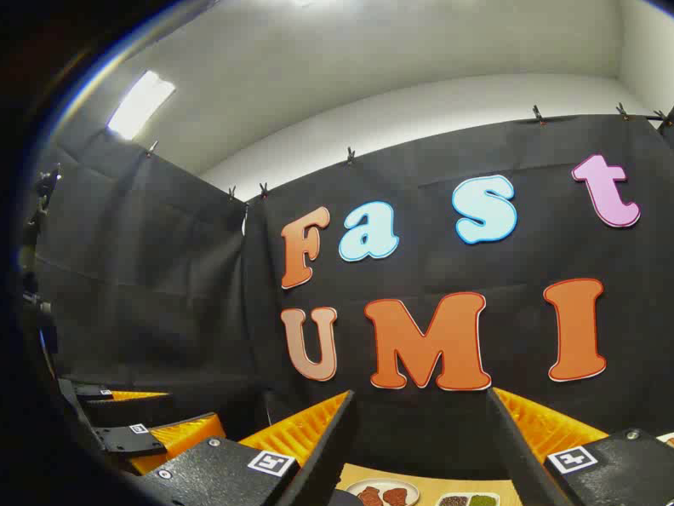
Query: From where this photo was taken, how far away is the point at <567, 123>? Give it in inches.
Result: Its depth is about 23.5 in.
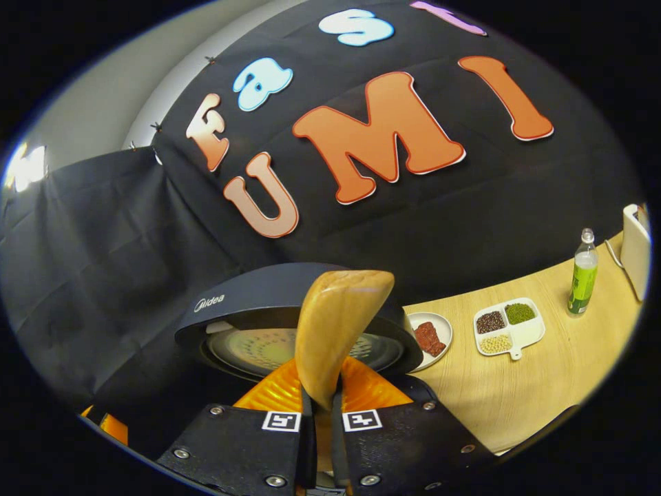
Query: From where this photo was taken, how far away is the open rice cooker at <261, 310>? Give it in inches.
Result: Its depth is about 4.0 in.
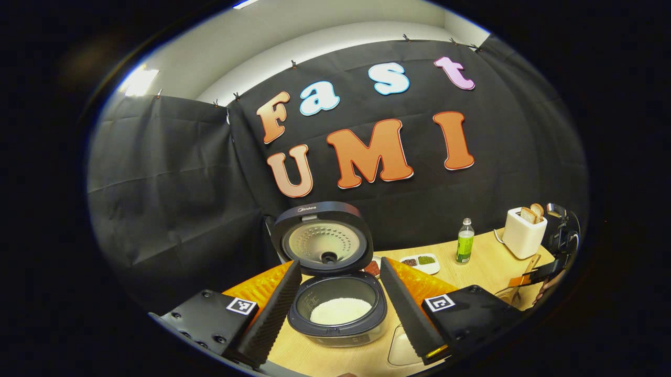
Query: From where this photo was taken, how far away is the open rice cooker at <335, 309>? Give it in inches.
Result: Its depth is about 14.2 in.
